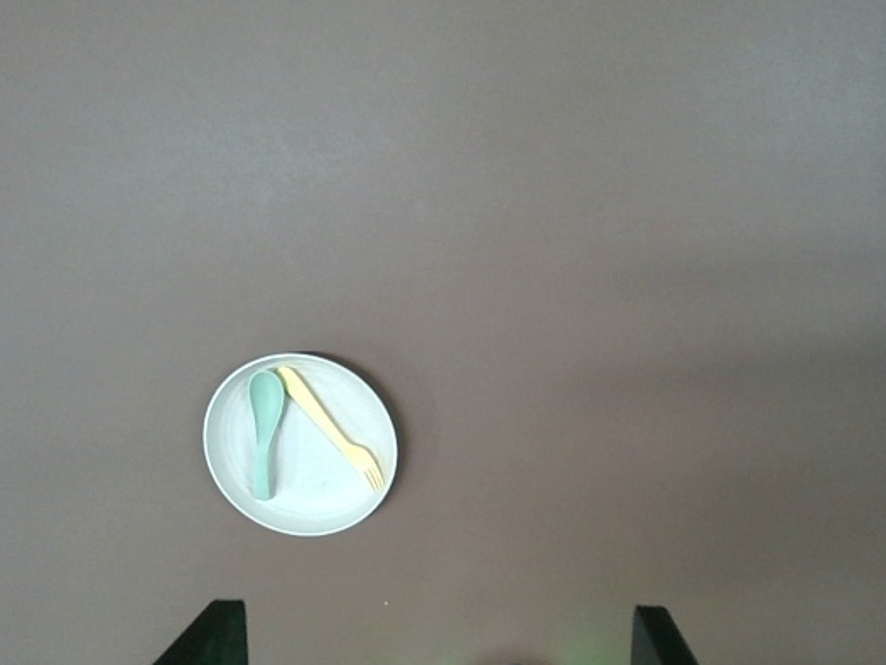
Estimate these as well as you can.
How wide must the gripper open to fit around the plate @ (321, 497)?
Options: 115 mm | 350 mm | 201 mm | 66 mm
201 mm
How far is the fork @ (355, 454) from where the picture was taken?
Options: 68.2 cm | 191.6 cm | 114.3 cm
68.2 cm
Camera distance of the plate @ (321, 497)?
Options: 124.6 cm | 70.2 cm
70.2 cm
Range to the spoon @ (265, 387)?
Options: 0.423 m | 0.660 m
0.660 m
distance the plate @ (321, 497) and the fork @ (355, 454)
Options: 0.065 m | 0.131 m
0.065 m
